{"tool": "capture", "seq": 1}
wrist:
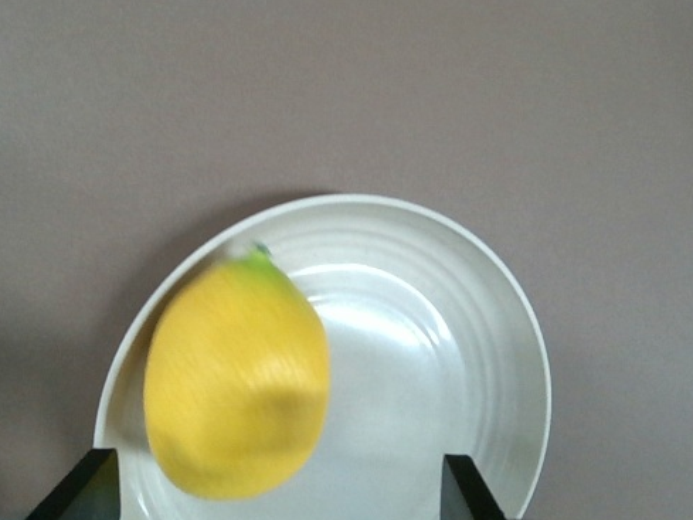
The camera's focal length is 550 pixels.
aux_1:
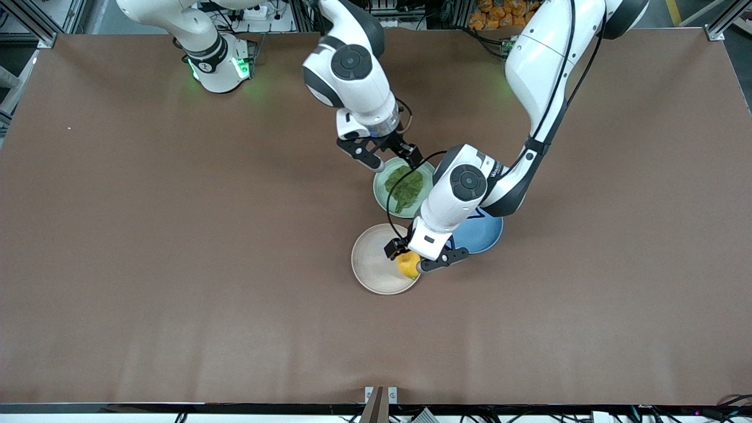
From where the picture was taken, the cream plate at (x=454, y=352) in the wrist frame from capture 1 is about 25.2 centimeters away.
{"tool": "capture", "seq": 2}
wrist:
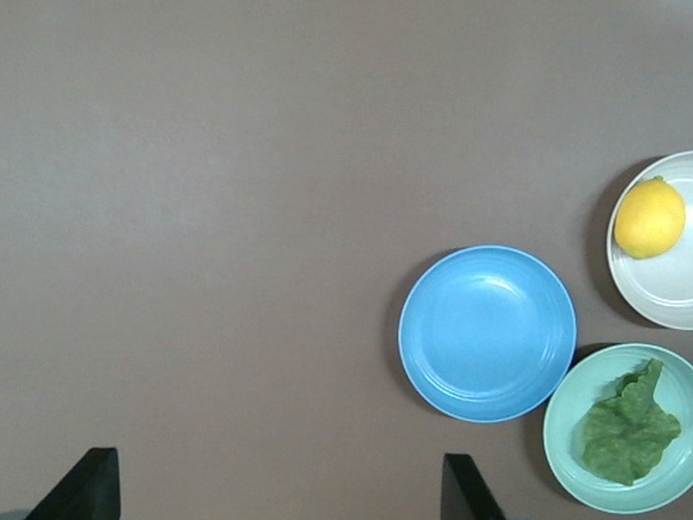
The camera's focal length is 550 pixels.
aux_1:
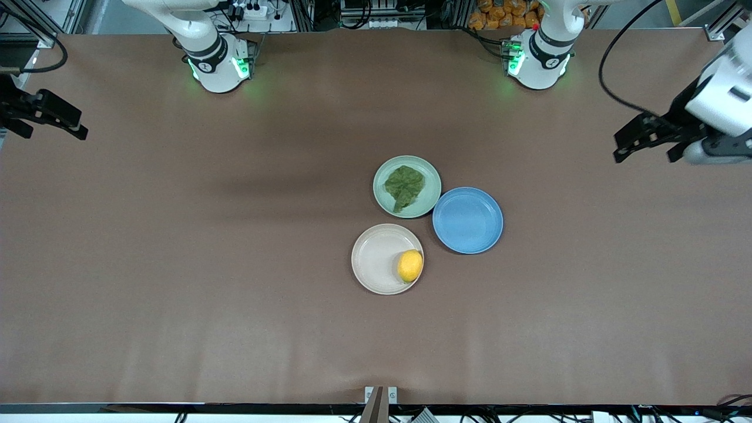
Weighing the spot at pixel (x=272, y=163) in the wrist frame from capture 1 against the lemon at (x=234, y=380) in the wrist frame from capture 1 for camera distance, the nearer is the lemon at (x=234, y=380) in the wrist frame from capture 1.
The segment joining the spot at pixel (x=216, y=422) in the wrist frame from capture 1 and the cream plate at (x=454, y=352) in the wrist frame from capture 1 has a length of 12.3 centimeters.
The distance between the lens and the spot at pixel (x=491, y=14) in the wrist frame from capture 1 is 26.1 centimeters.
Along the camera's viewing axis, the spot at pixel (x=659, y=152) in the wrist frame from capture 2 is 64.2 centimeters out.
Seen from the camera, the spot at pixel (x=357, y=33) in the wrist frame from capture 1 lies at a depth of 23.9 centimeters.
